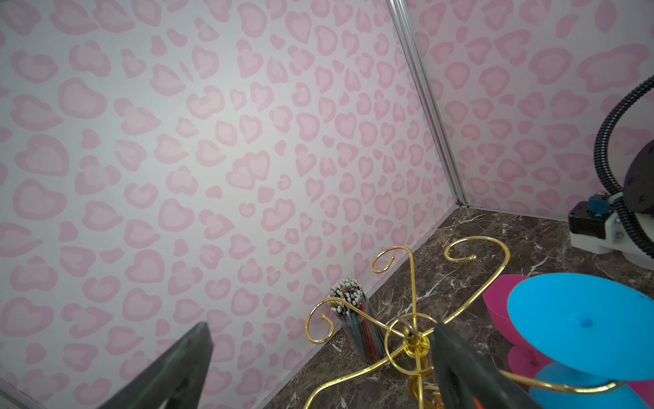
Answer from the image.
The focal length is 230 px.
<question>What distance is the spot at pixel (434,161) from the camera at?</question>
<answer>82.2cm</answer>
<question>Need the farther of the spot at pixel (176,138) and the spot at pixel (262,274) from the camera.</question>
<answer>The spot at pixel (262,274)</answer>
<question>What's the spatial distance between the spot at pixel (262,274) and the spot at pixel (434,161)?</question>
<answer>68.3cm</answer>
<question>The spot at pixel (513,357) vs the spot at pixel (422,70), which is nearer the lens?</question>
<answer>The spot at pixel (513,357)</answer>
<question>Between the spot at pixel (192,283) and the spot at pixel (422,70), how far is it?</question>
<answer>87.3cm</answer>
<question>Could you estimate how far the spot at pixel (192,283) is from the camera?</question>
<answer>54.9cm</answer>
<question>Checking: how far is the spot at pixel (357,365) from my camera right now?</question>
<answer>56.5cm</answer>
